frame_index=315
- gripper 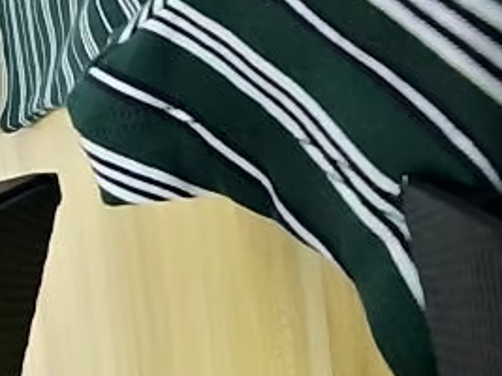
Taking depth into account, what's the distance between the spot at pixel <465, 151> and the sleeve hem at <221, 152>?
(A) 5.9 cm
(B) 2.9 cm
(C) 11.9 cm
(A)

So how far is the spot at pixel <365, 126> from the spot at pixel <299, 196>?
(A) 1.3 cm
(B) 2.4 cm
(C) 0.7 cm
(B)

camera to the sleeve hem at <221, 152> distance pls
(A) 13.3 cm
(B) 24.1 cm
(A)

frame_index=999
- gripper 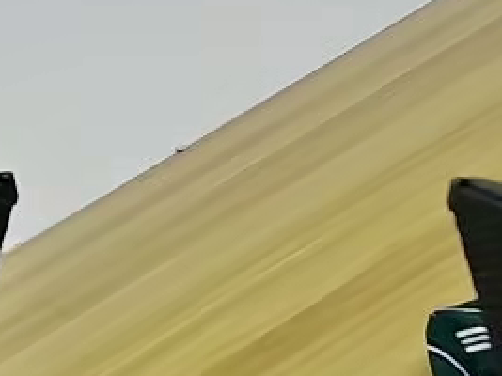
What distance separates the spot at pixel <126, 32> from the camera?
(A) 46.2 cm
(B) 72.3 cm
(B)

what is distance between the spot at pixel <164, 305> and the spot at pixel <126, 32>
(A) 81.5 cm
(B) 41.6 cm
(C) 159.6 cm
(B)

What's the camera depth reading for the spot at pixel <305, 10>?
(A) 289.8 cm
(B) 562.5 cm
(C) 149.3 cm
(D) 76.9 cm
(D)

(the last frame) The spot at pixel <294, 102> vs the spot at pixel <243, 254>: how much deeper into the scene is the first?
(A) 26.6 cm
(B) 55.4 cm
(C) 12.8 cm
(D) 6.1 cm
(A)

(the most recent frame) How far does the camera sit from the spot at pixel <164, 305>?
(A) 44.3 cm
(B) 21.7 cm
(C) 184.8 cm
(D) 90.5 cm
(A)

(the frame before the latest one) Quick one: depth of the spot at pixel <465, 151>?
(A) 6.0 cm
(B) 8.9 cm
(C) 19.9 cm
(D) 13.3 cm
(B)

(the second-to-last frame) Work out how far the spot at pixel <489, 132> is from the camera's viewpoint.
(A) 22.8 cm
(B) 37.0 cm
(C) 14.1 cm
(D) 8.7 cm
(D)

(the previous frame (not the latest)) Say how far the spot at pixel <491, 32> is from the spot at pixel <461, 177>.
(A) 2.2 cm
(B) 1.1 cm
(A)

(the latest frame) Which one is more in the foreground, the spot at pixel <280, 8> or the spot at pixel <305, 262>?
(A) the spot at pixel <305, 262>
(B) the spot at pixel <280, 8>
(A)

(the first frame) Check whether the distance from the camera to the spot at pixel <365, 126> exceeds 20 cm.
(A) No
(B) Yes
(A)

